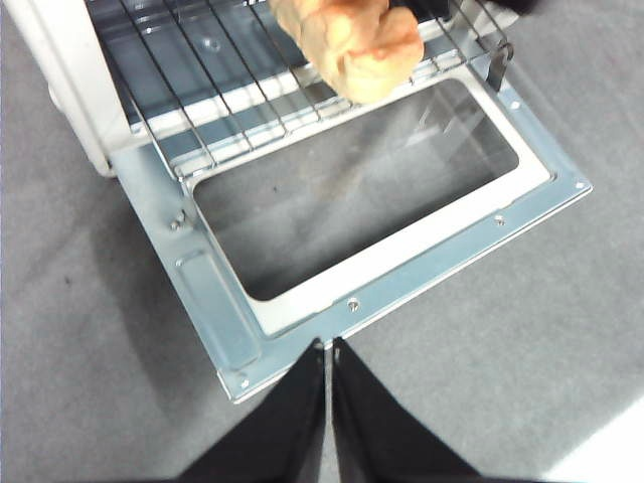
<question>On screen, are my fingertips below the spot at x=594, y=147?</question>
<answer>Yes.</answer>
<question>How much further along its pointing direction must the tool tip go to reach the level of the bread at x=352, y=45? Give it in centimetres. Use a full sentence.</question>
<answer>The forward distance from the fingertips along the gripper's axis to the bread at x=352, y=45 is 16.3 centimetres.</answer>
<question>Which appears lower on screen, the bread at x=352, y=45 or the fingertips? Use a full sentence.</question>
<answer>The fingertips are lower in the camera image.</answer>
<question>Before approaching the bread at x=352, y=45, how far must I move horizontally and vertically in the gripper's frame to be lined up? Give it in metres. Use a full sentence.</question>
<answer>The sideways and vertical offset from the gripper's axis to the bread at x=352, y=45 is 0.013 metres right and 0.085 metres up.</answer>
